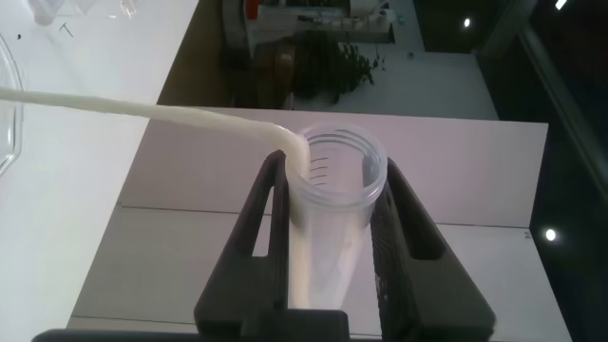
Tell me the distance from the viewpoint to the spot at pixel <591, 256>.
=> 2.81 metres.
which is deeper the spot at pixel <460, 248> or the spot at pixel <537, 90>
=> The spot at pixel <537, 90>.
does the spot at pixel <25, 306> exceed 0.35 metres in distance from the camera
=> No.
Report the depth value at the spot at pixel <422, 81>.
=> 4.19 metres.
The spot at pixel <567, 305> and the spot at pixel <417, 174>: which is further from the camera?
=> The spot at pixel <567, 305>.
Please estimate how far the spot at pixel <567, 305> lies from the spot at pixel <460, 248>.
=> 2.88 metres.
